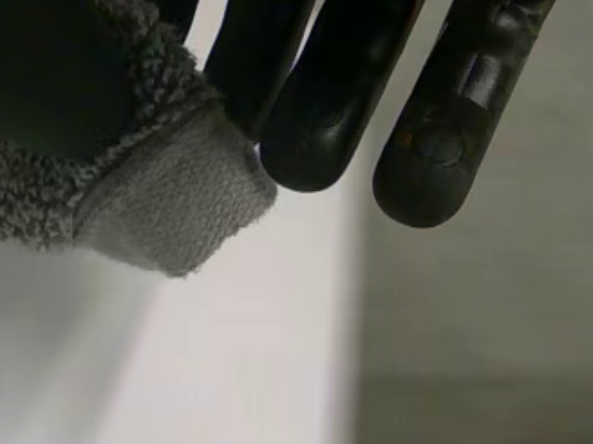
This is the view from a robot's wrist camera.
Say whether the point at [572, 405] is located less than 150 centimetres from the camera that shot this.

Yes

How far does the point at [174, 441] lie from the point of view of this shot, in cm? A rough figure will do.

26

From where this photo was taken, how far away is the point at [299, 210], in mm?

426

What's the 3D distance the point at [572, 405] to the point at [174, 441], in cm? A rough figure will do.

75

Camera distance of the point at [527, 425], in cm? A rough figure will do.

93

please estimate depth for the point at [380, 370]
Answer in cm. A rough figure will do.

90

